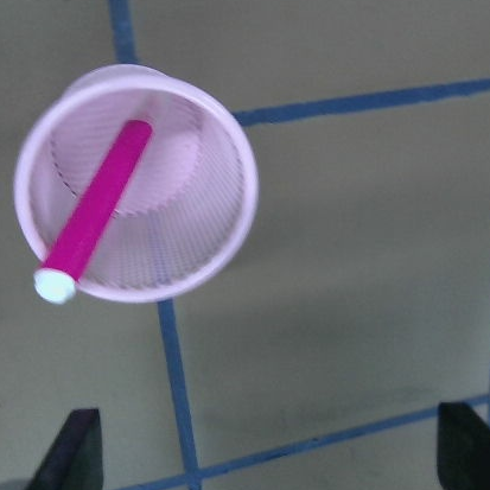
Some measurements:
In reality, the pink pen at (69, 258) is 1.4 centimetres wide.
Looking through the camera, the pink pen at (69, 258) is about 20.6 centimetres away.
